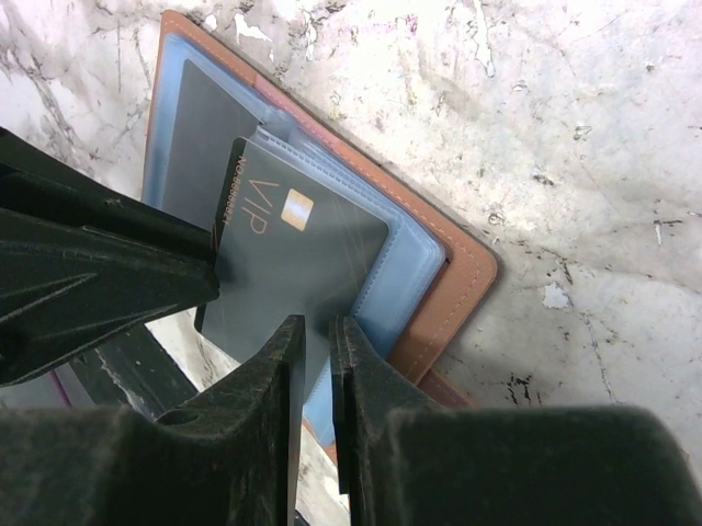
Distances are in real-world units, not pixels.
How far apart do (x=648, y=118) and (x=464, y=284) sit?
54 mm

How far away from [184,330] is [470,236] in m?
0.172

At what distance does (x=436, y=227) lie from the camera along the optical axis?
0.125m

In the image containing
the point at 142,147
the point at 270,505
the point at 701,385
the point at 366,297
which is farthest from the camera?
the point at 142,147

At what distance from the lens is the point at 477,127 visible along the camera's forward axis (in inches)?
4.52

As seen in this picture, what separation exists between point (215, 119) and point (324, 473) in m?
0.142

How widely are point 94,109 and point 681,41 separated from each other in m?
0.264

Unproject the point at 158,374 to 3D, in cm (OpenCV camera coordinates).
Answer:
(-11.4, 6.6, 27.8)

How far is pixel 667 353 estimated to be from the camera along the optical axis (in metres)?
0.098

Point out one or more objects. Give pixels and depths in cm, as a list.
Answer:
- holder [450, 285]: 12.6 cm

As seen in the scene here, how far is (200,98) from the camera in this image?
0.173m

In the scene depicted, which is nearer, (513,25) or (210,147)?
(513,25)

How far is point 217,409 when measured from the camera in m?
0.076

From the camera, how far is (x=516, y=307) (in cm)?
11.9

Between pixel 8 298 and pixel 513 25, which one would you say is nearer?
pixel 513 25

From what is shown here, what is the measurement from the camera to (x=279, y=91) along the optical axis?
0.153m

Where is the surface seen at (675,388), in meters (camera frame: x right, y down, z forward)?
(0.067, 0.026, 0.099)

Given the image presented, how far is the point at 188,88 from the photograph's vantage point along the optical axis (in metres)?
0.176
